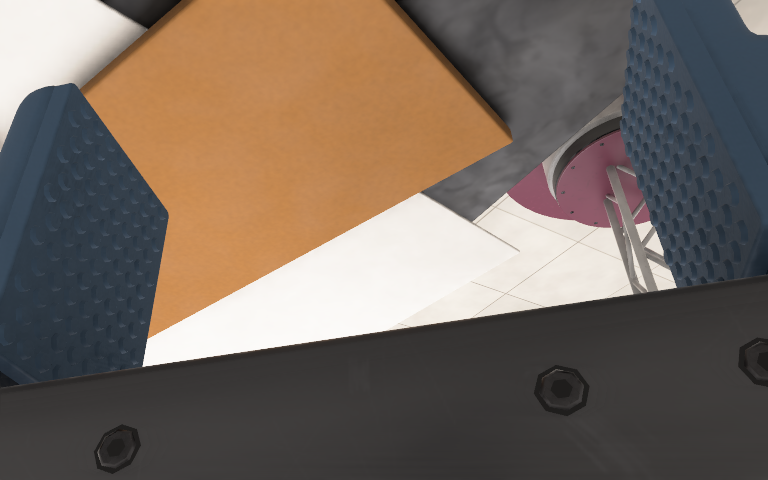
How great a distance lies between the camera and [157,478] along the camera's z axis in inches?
2.57

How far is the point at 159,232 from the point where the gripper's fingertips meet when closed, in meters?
0.05

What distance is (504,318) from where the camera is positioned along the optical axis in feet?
0.22

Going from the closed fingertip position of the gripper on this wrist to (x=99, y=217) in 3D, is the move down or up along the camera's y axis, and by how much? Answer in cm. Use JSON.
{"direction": "down", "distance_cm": 2.1}

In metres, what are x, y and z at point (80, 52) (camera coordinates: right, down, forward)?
(-0.188, -0.116, 0.427)

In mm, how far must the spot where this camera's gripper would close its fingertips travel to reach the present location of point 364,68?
314

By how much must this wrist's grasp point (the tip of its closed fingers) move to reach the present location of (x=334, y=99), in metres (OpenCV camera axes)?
(-0.029, -0.067, 0.322)

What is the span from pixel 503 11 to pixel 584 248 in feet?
5.20

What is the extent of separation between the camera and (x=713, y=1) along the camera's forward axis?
0.10 meters

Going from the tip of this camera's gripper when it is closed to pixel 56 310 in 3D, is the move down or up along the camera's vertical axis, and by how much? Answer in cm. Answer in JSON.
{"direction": "down", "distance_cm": 3.5}

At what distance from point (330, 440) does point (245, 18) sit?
37.3 centimetres

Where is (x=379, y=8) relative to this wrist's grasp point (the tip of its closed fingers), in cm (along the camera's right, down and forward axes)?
(0.1, -10.9, 26.9)

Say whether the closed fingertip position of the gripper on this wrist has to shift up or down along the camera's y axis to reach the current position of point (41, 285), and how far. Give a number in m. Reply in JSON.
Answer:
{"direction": "down", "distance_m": 0.031}

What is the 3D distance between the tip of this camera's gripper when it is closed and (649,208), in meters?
0.06

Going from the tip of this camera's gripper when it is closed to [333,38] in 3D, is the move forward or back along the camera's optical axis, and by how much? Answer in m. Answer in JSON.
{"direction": "forward", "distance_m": 0.284}

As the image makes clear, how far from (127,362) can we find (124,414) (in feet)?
0.18

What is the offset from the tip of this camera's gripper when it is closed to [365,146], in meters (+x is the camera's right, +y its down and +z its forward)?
(-0.010, -0.041, 0.358)

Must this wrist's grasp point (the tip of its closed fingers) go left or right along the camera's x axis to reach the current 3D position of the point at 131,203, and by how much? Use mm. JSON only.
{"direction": "left", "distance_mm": 45}

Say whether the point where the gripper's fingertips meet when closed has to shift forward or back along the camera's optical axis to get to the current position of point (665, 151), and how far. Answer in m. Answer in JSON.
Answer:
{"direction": "back", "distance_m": 0.022}

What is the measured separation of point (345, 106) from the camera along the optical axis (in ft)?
1.50
